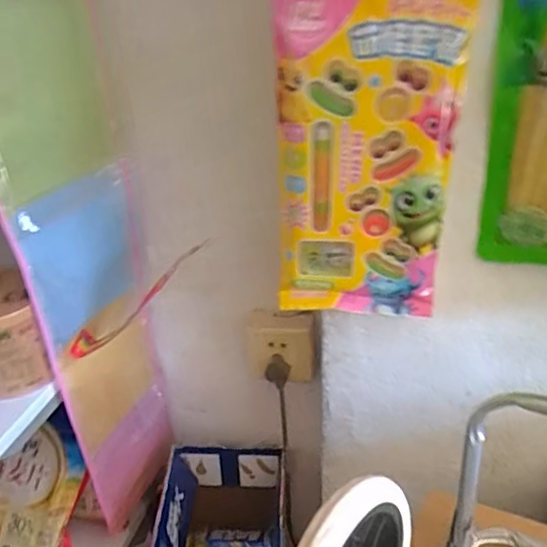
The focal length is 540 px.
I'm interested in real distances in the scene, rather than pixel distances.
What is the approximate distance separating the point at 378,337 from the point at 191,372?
352 mm

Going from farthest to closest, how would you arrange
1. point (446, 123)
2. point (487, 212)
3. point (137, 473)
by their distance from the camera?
1. point (137, 473)
2. point (487, 212)
3. point (446, 123)

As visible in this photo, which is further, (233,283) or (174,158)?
(233,283)

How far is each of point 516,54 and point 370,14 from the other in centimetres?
11.5

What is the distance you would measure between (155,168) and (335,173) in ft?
0.89

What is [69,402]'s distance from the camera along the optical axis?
66.1cm

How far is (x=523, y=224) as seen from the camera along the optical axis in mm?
487

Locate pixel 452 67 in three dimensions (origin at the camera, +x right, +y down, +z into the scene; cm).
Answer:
(13.7, -15.7, 43.0)

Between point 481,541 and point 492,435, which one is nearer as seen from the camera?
point 481,541

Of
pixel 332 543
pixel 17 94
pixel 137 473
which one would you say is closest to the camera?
pixel 332 543

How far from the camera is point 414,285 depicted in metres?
0.53

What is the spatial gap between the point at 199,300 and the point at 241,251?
0.330 feet

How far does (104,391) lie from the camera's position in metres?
0.74

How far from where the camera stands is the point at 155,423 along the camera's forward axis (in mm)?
808

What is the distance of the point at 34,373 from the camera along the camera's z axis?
24.01 inches

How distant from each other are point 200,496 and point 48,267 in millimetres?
487

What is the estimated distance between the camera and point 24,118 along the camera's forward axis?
2.325 ft

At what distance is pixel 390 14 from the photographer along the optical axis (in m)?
0.42

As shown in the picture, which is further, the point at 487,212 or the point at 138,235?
the point at 138,235

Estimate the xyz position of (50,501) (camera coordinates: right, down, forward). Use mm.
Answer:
(-316, 323, 745)

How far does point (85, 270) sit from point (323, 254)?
0.31 m

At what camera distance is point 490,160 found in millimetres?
475

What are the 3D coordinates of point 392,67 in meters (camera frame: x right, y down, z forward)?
(0.091, -0.157, 0.431)
